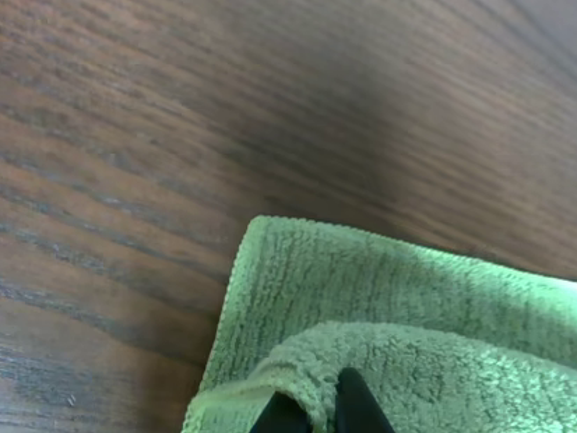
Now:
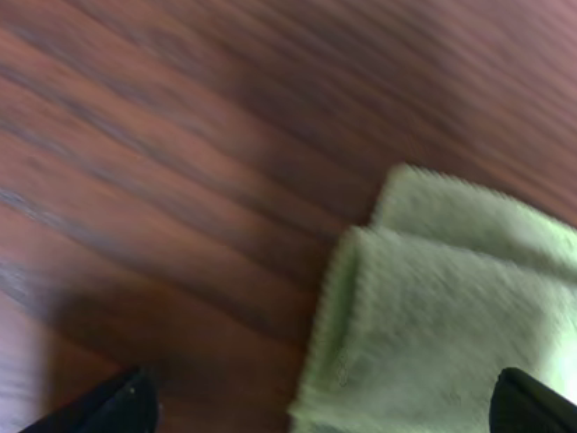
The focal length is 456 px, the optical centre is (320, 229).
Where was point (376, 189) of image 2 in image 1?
[236, 228]
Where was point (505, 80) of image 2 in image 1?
[351, 128]
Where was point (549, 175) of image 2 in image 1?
[400, 203]
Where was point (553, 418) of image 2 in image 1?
on the gripper
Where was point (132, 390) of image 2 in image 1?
on the gripper
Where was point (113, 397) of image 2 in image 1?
on the gripper
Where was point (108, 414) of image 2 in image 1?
on the gripper
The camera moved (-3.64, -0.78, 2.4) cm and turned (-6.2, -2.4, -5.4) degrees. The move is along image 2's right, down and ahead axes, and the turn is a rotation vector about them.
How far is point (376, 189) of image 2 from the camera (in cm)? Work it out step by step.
In image 1: (236, 228)
Lens distortion: small
With the camera's turn undone = (236, 228) rotated by (6.2, 2.4, 5.4) degrees = (258, 172)
Disparity in x = 258 - 376 = -118 px
Pixels from centre = 258 - 320 = -62 px
Depth = (focal length * move right - pixels from centre * move ahead) / disparity = (456 * (-3.64) - (-62) * 2.4) / (-118) = (-1659.84 - (-148.8)) / (-118) = -1511.04 / (-118) = 12.8 cm
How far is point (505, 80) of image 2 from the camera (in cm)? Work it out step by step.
In image 1: (351, 128)
Lens distortion: small
With the camera's turn undone = (351, 128) rotated by (6.2, 2.4, 5.4) degrees = (384, 79)
Disparity in x = 384 - 505 = -121 px
Pixels from centre = 384 - 320 = 64 px
Depth = (focal length * move right - pixels from centre * move ahead) / disparity = (456 * (-3.64) - 64 * 2.4) / (-121) = (-1659.84 - 153.6) / (-121) = -1813.44 / (-121) = 15.0 cm
